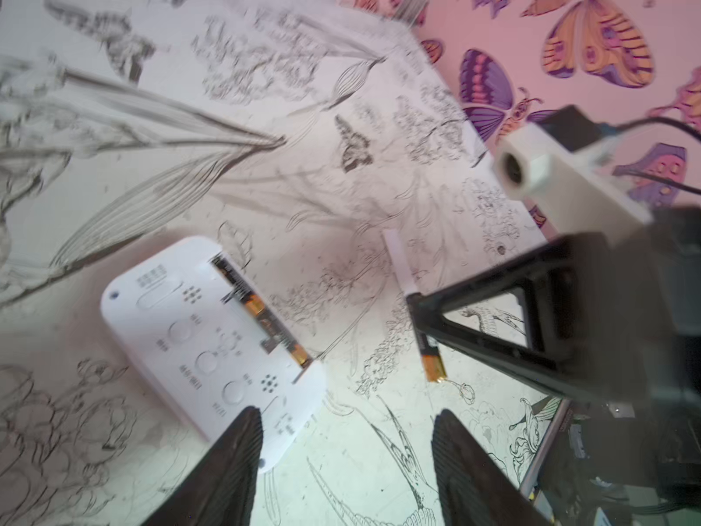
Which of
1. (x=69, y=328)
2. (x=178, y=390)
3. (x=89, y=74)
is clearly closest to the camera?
(x=178, y=390)

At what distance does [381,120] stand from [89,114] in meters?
0.344

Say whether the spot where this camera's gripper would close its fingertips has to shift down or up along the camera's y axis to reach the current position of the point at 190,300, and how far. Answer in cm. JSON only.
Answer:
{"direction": "up", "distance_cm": 2.8}

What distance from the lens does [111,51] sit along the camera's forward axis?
0.263m

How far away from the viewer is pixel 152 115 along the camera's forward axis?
261 mm

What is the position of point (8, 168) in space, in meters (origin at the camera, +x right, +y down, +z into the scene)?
(-0.229, -0.059, 0.194)

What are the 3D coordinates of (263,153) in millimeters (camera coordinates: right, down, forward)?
(-91, -107, 307)

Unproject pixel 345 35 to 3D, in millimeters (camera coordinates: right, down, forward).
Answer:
(-8, -356, 488)

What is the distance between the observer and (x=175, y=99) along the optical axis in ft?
0.914

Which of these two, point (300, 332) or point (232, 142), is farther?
point (232, 142)

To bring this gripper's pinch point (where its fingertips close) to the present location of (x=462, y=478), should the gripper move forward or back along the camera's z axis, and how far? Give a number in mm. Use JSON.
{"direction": "back", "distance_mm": 21}

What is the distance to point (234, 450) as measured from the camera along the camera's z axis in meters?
0.074

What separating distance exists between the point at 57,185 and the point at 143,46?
166 millimetres

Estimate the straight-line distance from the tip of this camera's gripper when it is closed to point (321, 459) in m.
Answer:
0.160

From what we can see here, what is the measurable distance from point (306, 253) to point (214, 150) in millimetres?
127

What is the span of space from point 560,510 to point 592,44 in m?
0.632

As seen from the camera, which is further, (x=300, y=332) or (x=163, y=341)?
(x=300, y=332)

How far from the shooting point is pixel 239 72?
0.334 meters

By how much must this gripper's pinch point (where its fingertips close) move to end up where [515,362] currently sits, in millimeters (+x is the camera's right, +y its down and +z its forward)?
(76, -7, 39)

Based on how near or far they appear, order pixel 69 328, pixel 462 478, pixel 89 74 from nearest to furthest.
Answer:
pixel 462 478 → pixel 69 328 → pixel 89 74

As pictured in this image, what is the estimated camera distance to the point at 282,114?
34.2 cm

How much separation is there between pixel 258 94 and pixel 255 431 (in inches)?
13.61

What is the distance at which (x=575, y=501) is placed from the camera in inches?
13.13

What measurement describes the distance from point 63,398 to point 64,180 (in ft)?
0.459

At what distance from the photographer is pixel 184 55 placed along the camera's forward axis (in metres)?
0.304

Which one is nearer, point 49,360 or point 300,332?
point 49,360

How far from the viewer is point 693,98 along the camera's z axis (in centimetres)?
42.3
